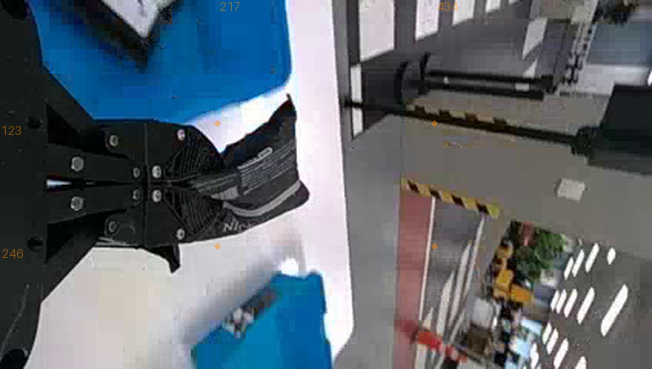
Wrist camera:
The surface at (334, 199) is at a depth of 0.7 metres.
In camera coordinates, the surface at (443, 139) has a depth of 2.4 metres.
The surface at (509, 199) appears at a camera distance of 2.3 metres.
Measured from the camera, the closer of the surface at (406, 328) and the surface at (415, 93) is the surface at (415, 93).
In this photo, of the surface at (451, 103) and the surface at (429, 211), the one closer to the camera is the surface at (451, 103).
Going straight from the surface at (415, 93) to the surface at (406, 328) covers 3.3 metres.
